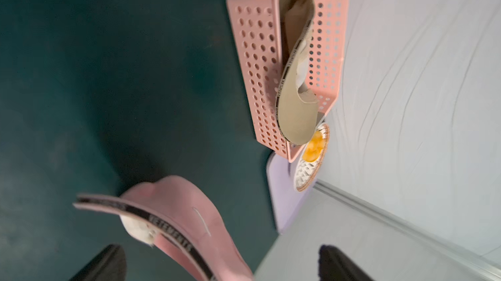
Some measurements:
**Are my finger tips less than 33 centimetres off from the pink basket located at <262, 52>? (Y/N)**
Y

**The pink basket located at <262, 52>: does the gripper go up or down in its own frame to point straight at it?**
up

